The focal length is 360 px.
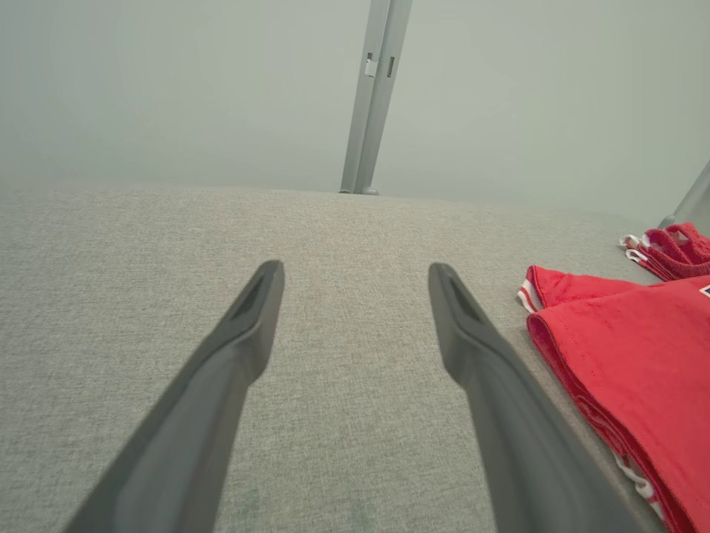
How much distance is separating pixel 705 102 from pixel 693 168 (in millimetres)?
199

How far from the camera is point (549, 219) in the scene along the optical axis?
1.591 feet

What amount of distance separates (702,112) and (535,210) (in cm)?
81.7

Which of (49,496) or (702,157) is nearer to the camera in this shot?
(49,496)

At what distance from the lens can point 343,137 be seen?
706 millimetres

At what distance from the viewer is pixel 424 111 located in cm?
72.3

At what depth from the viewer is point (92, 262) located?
0.803ft

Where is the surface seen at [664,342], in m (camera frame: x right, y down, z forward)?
(0.210, 0.052, 0.245)

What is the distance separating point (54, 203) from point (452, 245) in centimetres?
36.8

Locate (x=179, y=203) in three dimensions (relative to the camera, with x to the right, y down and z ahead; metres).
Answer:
(-0.169, -0.061, 0.339)

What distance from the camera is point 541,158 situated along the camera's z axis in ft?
2.83

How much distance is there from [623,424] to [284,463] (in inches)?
7.21

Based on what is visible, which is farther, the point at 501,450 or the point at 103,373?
the point at 103,373

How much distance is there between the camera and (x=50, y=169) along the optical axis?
0.60m

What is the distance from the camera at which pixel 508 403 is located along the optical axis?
0.07m

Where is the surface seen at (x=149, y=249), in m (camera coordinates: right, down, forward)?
(-0.157, -0.013, 0.269)

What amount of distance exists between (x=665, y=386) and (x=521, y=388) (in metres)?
0.23

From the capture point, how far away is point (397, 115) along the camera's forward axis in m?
0.71

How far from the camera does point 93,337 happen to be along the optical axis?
0.646ft

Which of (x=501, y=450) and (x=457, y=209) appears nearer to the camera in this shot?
(x=501, y=450)

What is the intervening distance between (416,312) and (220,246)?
0.16 meters

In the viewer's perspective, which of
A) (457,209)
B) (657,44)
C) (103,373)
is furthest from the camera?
(657,44)

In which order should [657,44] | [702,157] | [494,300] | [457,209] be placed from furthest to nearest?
1. [702,157]
2. [657,44]
3. [457,209]
4. [494,300]
